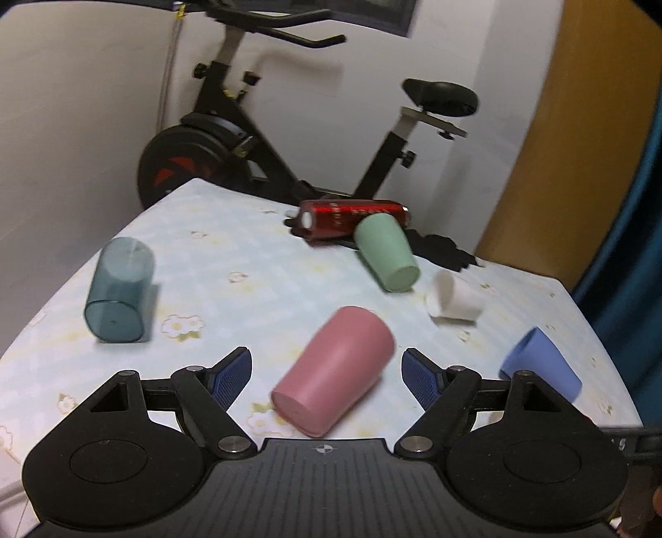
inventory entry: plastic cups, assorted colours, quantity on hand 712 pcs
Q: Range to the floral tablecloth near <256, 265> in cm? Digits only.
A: 39.7
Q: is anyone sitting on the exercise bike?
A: no, it's empty
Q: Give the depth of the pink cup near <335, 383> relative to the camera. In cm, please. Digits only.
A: 22.2
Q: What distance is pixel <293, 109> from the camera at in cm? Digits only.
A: 101.0
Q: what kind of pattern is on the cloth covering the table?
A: flowers on a pale check
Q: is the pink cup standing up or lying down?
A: the pink cup is lying on its side.
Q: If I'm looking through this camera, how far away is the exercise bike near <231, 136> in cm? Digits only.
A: 81.5
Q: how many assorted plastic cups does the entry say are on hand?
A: the entry lists 712 pcs on hand.
